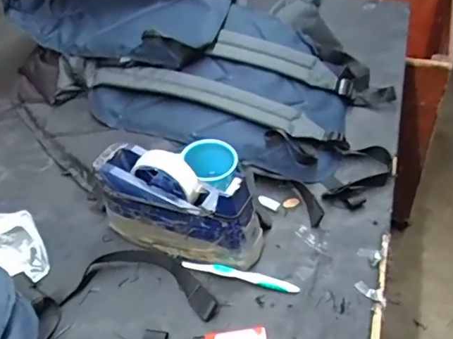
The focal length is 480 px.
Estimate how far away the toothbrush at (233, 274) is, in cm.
59.3
